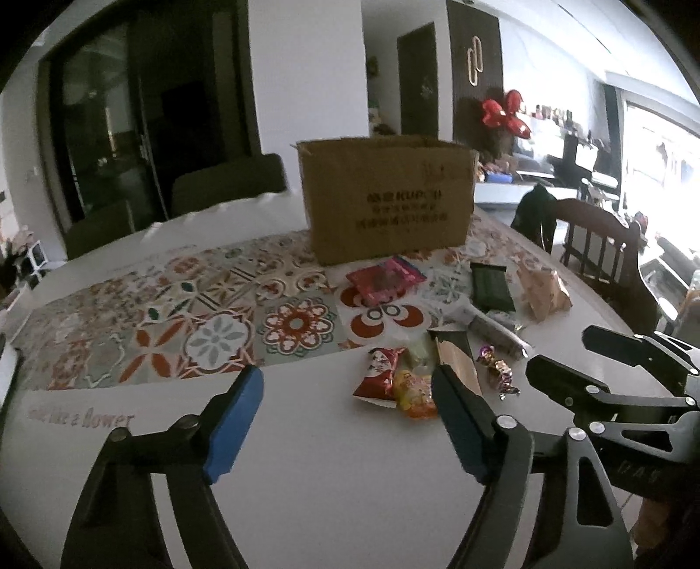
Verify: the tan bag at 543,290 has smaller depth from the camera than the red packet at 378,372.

nope

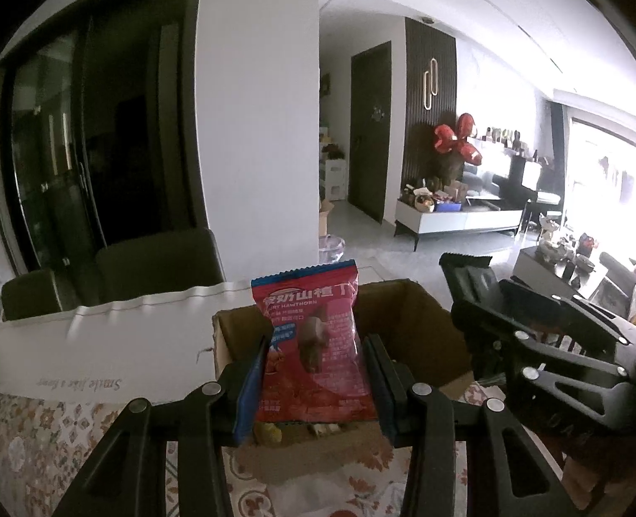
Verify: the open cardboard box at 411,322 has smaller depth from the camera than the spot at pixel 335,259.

yep

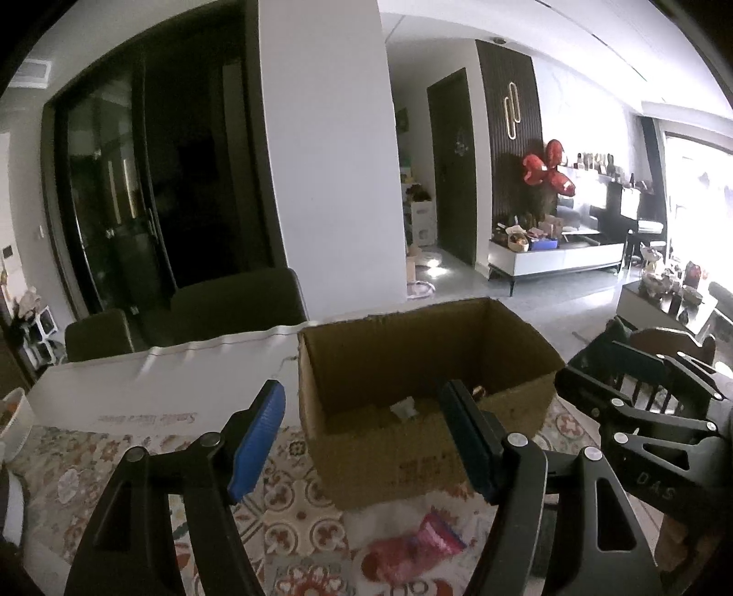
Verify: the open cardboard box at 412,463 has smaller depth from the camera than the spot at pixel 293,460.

yep

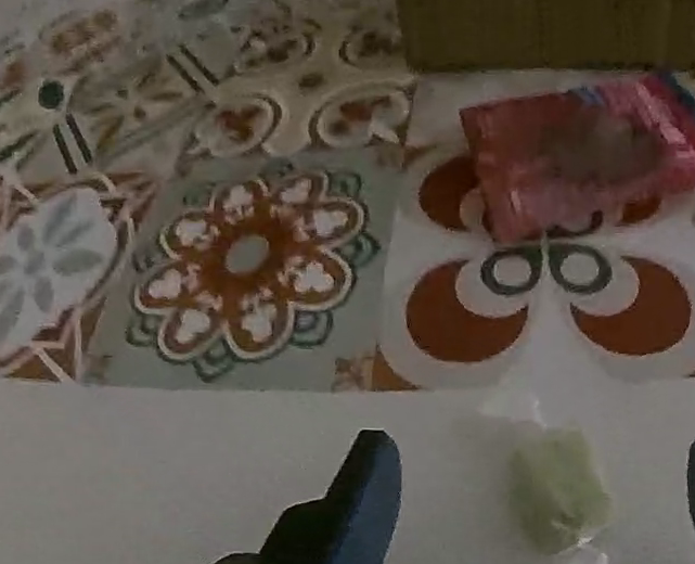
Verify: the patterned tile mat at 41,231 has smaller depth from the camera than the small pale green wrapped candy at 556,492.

nope

